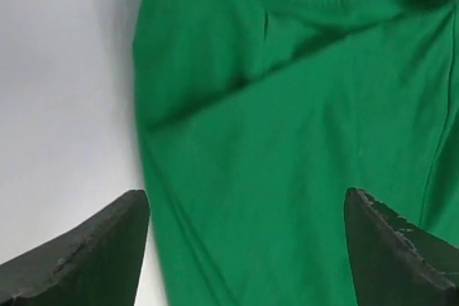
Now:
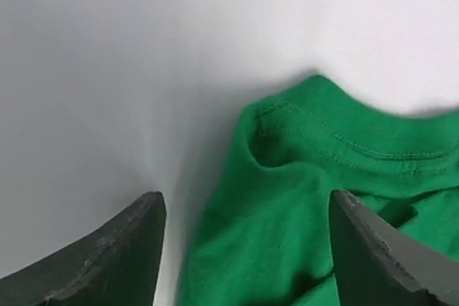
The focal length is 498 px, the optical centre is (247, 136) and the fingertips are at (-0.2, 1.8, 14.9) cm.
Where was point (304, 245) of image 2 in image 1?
[232, 51]
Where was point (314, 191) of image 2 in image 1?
[230, 6]
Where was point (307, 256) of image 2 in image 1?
[238, 60]
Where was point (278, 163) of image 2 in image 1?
out of view
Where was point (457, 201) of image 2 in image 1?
[394, 31]
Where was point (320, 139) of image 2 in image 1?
out of view
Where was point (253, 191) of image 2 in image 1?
[172, 2]
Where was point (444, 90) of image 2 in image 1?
out of view
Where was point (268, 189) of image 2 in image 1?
[184, 0]
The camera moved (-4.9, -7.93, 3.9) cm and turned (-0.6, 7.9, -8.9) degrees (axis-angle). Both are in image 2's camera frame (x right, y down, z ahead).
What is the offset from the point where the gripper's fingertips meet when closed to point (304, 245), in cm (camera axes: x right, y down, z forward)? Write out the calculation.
Match in image 1: (232, 51)
Lens distortion: small
With the camera's turn undone = (232, 51) rotated by (0.6, -7.9, 8.9) degrees = (177, 38)
Parallax in y = 38 - 245 = -207 px
Pixels from centre = 38 - 136 = -98 px
Depth = (focal length * move down - pixels from centre * move ahead) / parallax = (498 * (-7.93) - (-98) * 3.9) / (-207) = (-3949.14 - (-382.2)) / (-207) = -3566.94 / (-207) = 17.2 cm
Right of the camera = (x - centre x) * depth / focal length = (304 - 247) * 17.2 / 498 = 2.0 cm
Down from the camera = (y - centre y) * depth / focal length = (245 - 136) * 17.2 / 498 = 3.8 cm
From the fingertips = (right, down, depth) - fingertips = (2.0, 3.8, 17.2) - (-0.2, 1.8, 14.9) = (2.2, 2.0, 2.3) cm
Would closing now pinch that exact spot? no
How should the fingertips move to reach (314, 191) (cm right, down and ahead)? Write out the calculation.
Match in image 1: (230, 6)
Lens distortion: small
With the camera's turn undone = (230, 6) rotated by (0.6, -7.9, 8.9) degrees = (182, -8)
Parallax in y = -8 - 191 = -199 px
Pixels from centre = -8 - 136 = -144 px
Depth = (focal length * move down - pixels from centre * move ahead) / parallax = (498 * (-7.93) - (-144) * 3.9) / (-199) = (-3949.14 - (-561.6)) / (-199) = -3387.54 / (-199) = 17.0 cm
Right of the camera = (x - centre x) * depth / focal length = (314 - 247) * 17.0 / 498 = 2.3 cm
Down from the camera = (y - centre y) * depth / focal length = (191 - 136) * 17.0 / 498 = 1.9 cm
From the fingertips = (right, down, depth) - fingertips = (2.3, 1.9, 17.0) - (-0.2, 1.8, 14.9) = (2.5, 0.1, 2.1) cm
Would closing now pinch that exact spot? maybe
